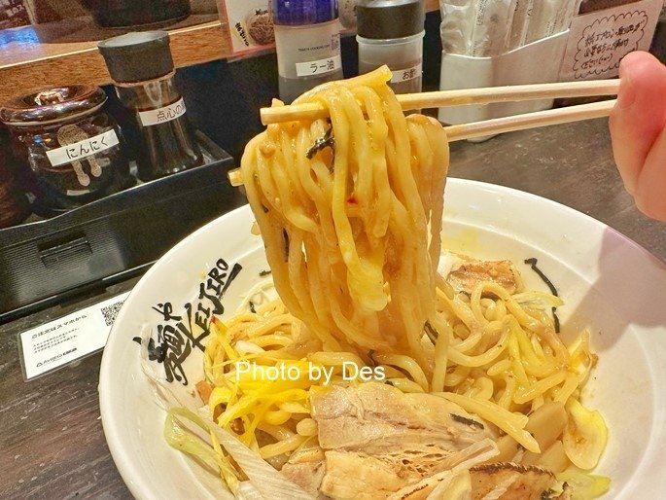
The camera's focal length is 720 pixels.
[INFO] the bottle with black cap located at x=153, y=101 depth from viewpoint: 46.3 centimetres
[INFO] the wooden chopsticks located at x=479, y=97 vs the napkin holder nearer camera: the wooden chopsticks
[INFO] distance camera to the white business card: 45.0 centimetres
[INFO] the white business card located at x=68, y=337 → the napkin holder located at x=500, y=75 length: 38.2 centimetres
[INFO] real length of the bottle with black cap located at x=153, y=101: 9.3 centimetres
